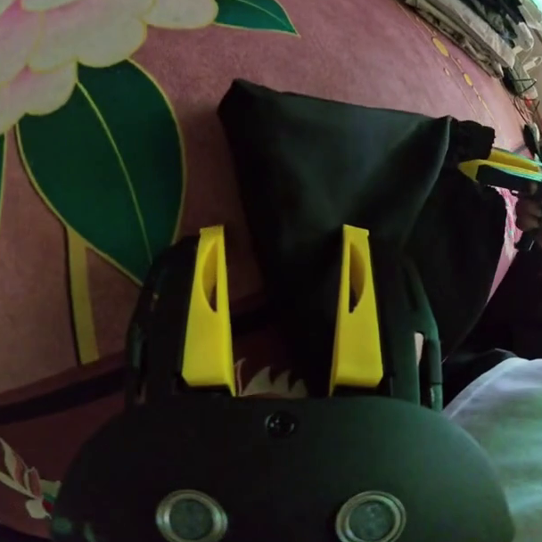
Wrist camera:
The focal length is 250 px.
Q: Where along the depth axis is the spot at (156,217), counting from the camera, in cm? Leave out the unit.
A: 15.7
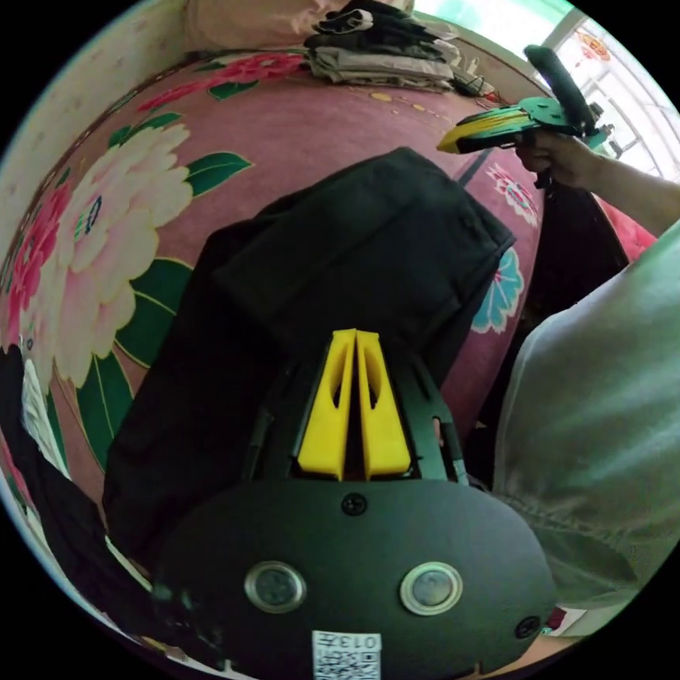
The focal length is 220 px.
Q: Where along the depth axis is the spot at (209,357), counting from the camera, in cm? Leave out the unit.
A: 18.9
